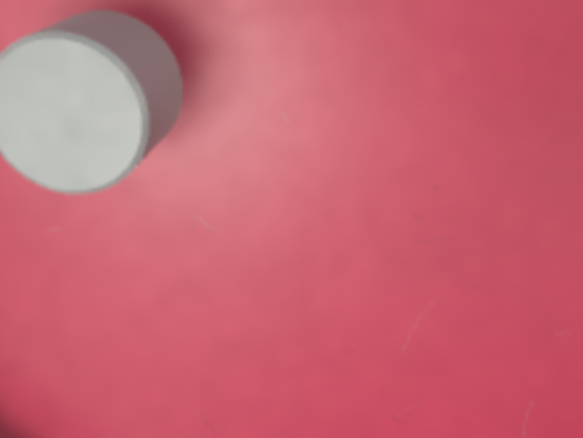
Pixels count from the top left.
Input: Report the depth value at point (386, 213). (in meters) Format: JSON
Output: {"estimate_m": 0.244}
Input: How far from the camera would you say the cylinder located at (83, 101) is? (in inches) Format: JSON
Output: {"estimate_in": 8.3}
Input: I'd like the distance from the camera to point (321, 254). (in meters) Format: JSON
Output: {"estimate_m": 0.250}
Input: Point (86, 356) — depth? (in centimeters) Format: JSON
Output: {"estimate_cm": 26.9}
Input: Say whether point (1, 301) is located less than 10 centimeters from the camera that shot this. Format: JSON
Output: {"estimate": false}
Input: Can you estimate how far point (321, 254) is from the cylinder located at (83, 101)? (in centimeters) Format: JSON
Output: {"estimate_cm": 7.3}
